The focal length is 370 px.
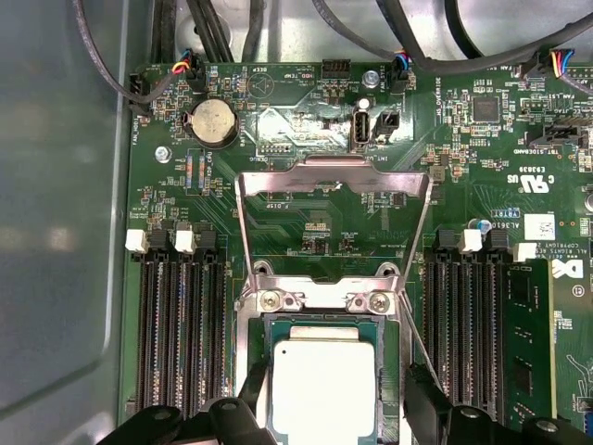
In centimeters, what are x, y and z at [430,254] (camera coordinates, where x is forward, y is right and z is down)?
(15.9, 5.9, 1.1)

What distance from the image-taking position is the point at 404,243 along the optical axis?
161mm

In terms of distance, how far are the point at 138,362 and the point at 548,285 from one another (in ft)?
0.541

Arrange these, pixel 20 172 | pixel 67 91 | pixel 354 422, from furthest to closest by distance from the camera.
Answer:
pixel 354 422, pixel 67 91, pixel 20 172

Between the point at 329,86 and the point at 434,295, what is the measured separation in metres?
0.104

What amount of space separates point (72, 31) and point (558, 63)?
187mm

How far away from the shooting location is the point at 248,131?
0.550 feet

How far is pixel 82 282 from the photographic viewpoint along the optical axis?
0.140 metres

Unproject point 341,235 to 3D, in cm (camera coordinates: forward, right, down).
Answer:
(16.3, 2.1, 0.2)

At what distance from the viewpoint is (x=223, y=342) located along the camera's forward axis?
16.0cm

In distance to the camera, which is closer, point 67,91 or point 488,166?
point 67,91

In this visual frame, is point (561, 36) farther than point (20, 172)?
Yes

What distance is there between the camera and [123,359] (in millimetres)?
161

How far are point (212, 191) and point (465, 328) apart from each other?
12.5cm

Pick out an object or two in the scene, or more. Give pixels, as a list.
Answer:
- cpu cover [334,173]

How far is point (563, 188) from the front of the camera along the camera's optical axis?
0.160 meters

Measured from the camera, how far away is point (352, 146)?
6.36 inches

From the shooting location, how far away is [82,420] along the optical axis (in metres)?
0.141
